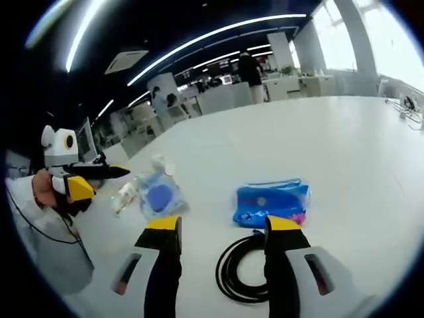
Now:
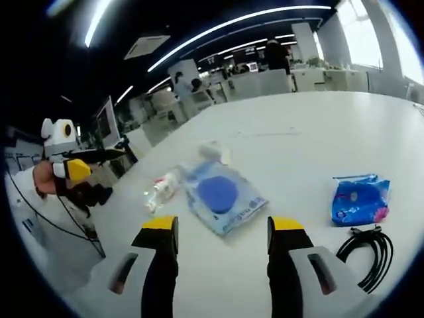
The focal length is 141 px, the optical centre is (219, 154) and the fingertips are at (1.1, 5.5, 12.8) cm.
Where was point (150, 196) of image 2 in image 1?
[115, 200]
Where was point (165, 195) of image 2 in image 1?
[126, 199]
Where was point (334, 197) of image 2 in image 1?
[238, 201]
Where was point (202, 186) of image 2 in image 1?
[151, 193]
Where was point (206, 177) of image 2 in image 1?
[154, 186]
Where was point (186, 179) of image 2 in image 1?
[141, 188]
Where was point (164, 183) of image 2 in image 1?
[124, 191]
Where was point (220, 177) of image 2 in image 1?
[163, 185]
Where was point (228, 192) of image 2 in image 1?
[165, 197]
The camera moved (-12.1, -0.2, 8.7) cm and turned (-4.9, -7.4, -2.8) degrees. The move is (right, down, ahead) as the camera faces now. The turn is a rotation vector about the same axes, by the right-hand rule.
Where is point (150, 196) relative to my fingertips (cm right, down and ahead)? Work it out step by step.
Same point in image 1: (115, 200)
Lens distortion: too large to triangulate
Estimated depth ≈ 29.6 cm
Right of the camera ≈ -16.6 cm
Down from the camera ≈ 9.9 cm
From the fingertips = (right, down, depth) - fingertips = (-16.6, 9.9, 29.6) - (1.1, 5.5, 12.8) = (-17.7, 4.4, 16.8) cm
Would the fingertips close on that exact spot? no
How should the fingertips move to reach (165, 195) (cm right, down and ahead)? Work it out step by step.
Same point in image 1: (126, 199)
Lens distortion: too large to triangulate
Estimated depth ≈ 32.3 cm
Right of the camera ≈ -13.3 cm
Down from the camera ≈ 10.1 cm
From the fingertips = (right, down, depth) - fingertips = (-13.3, 10.1, 32.3) - (1.1, 5.5, 12.8) = (-14.4, 4.6, 19.5) cm
Would the fingertips close on that exact spot? no
